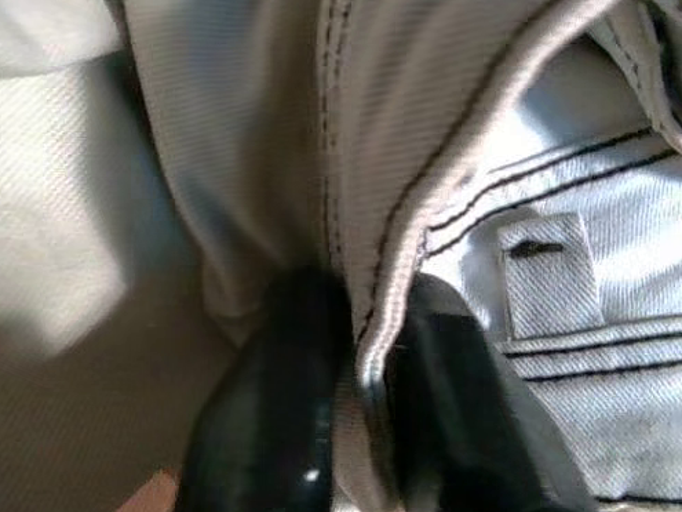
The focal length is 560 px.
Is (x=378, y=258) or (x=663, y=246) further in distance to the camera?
(x=663, y=246)

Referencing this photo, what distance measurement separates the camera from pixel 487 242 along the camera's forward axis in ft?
0.321

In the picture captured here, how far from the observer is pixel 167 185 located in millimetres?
92

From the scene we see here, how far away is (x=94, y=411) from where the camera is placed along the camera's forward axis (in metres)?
0.085

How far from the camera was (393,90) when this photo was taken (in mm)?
62

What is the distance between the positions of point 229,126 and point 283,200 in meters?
0.014

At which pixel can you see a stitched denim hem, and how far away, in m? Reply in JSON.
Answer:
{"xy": [375, 326], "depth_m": 0.068}

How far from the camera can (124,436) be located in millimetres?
86

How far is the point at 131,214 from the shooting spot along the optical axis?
90 mm

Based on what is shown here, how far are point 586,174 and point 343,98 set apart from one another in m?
0.051

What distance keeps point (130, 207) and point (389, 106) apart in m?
0.049

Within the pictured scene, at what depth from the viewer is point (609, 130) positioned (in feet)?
0.324

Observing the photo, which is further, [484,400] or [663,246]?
[663,246]

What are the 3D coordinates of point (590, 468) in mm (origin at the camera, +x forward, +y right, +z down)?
(94, 41, 35)

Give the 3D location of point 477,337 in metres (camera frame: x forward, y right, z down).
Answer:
(0.070, 0.017, 0.010)

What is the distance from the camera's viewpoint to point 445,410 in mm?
62
